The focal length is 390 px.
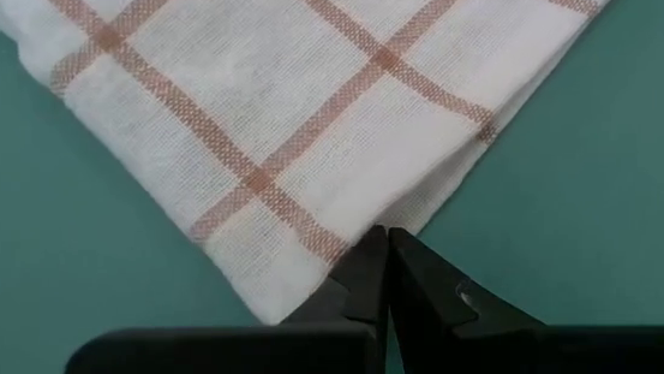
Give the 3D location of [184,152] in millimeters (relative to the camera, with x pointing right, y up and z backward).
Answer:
(-43, 10, -115)

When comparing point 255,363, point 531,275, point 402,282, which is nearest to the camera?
point 255,363

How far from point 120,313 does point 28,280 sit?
0.031 metres

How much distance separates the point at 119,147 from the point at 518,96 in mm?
123

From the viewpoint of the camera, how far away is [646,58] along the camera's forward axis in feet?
0.399

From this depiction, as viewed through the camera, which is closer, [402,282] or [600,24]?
[402,282]

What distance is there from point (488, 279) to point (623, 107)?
0.234ft

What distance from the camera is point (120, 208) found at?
12.4 cm

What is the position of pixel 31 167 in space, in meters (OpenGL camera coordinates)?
(-0.097, 0.006, -0.129)

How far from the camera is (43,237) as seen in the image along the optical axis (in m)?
0.124

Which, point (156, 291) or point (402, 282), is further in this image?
point (156, 291)

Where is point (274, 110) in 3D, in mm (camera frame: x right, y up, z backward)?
(-17, 23, -117)

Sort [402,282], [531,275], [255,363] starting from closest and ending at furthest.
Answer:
[255,363], [402,282], [531,275]

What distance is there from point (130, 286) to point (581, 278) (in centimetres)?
13.3

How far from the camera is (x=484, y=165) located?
0.389 ft

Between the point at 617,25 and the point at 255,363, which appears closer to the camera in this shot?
the point at 255,363

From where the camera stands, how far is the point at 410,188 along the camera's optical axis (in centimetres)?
11.3

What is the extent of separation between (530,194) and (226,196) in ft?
0.298

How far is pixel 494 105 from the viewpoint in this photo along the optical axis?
114 millimetres

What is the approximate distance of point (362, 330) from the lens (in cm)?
3.7

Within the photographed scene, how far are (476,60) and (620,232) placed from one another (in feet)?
0.220

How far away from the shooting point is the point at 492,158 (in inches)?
4.67

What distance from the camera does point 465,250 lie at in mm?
113
